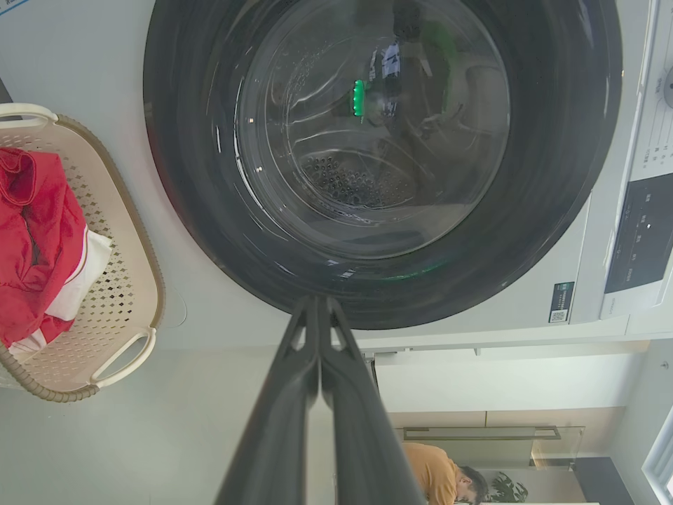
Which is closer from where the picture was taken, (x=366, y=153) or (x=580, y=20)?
(x=580, y=20)

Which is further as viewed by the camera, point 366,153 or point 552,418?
point 552,418

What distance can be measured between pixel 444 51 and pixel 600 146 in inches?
7.43

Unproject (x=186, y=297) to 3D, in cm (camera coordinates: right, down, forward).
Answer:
(-23.9, 7.1, 52.7)

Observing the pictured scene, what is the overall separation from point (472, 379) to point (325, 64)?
3.044 m

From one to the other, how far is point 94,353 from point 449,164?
0.498 m

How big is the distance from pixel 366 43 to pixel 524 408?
3.434m

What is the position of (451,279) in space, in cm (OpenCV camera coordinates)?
(13.7, 3.3, 41.8)

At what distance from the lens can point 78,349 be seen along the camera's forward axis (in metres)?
0.411

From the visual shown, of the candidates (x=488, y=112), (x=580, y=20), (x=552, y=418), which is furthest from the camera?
(x=552, y=418)

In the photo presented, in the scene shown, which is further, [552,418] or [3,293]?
[552,418]

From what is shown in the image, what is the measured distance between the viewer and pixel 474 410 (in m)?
3.075

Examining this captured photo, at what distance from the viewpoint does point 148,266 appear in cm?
45.7

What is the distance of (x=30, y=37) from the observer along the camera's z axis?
1.176ft

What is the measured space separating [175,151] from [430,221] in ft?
1.048

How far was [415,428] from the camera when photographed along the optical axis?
3270mm

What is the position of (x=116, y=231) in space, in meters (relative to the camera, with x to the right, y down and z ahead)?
(-0.297, -0.029, 0.441)

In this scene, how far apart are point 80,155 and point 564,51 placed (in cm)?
52.2

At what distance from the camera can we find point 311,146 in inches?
18.02

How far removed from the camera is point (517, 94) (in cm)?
36.2

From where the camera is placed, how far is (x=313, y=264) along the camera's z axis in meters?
0.452

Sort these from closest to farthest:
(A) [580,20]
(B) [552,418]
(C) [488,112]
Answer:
(A) [580,20], (C) [488,112], (B) [552,418]

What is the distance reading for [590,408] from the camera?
2883mm
